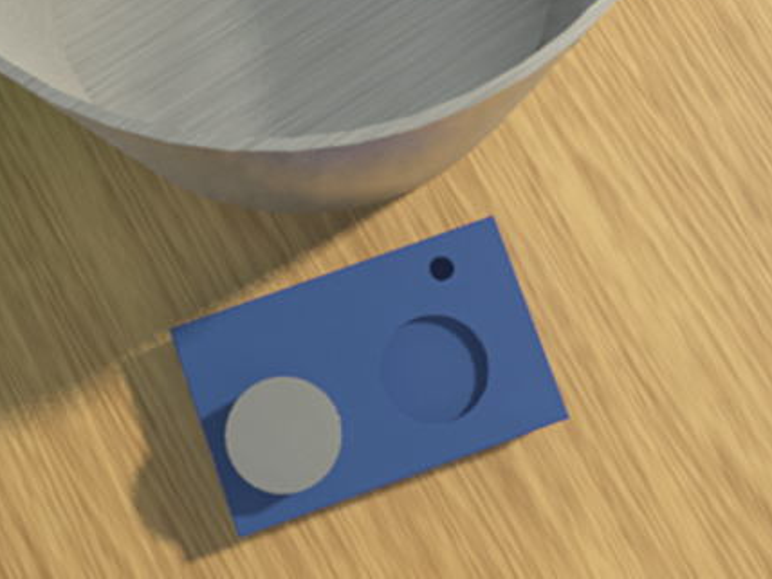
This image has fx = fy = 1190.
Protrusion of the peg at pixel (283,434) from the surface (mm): 16
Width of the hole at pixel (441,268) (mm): 7
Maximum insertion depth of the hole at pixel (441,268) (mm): 7
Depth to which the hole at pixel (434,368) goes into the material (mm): 5
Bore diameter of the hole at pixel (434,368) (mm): 28
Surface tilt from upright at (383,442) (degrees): 90
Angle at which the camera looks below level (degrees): 84
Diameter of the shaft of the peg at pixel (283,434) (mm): 28
